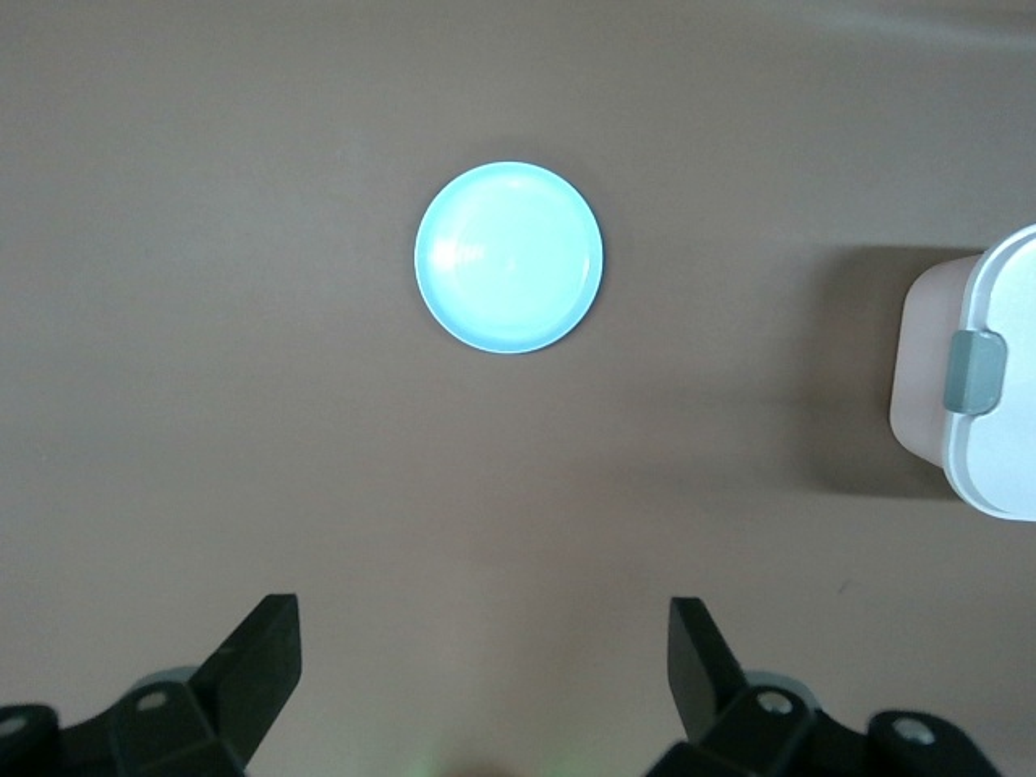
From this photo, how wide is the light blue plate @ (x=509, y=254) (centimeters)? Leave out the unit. 18.5
